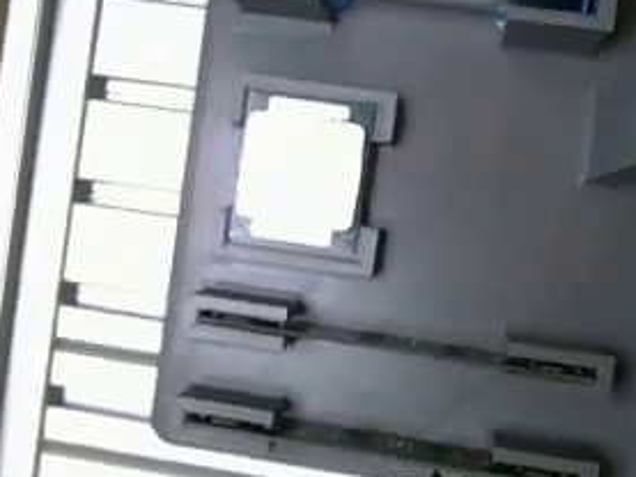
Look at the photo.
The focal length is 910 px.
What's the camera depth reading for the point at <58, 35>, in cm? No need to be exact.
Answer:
Around 36 cm.
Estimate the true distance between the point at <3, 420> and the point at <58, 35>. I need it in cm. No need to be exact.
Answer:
Around 15 cm.
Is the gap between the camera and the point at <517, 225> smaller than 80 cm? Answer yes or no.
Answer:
Yes.
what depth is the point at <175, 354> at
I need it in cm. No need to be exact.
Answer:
Around 33 cm.
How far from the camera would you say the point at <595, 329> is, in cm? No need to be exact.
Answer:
Around 31 cm.
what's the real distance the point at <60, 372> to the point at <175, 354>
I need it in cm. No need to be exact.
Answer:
Around 5 cm.
